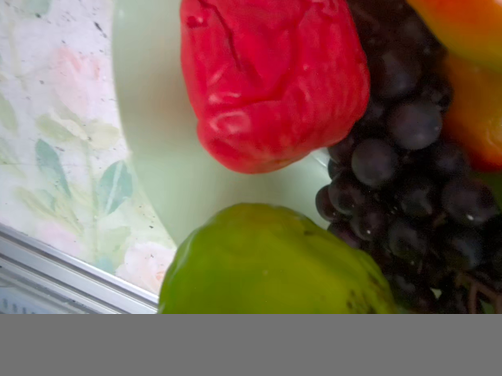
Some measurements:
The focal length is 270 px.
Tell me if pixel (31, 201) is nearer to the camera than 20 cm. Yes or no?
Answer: No.
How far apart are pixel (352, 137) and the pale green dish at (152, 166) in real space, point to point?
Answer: Approximately 8.8 cm.
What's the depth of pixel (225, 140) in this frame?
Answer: Approximately 8.1 cm.
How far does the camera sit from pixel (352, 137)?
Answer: Approximately 11.2 cm.
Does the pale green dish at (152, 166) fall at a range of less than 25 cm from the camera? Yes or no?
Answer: Yes.
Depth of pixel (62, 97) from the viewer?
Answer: Approximately 19.7 cm.
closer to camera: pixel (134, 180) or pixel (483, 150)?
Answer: Pixel (483, 150).
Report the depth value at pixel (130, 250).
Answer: Approximately 24.4 cm.
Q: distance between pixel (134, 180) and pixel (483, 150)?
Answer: Approximately 21.3 cm.
